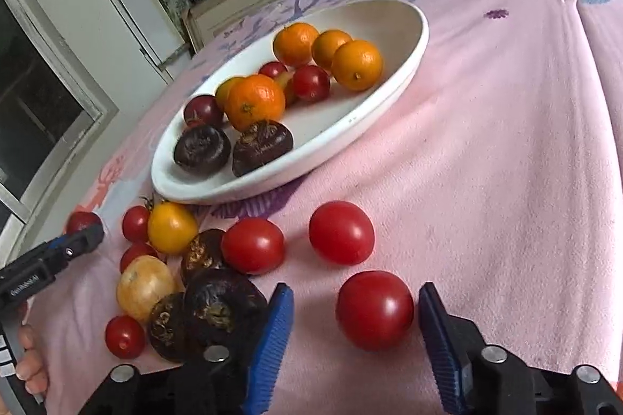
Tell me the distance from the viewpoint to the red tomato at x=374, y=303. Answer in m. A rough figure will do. roughly 0.11m
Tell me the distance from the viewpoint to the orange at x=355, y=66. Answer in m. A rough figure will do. roughly 0.20m
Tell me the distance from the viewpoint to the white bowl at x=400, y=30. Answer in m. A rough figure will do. roughly 0.24m
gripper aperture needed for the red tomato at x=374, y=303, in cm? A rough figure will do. roughly 3cm
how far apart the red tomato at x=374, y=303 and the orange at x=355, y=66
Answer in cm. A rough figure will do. roughly 16cm
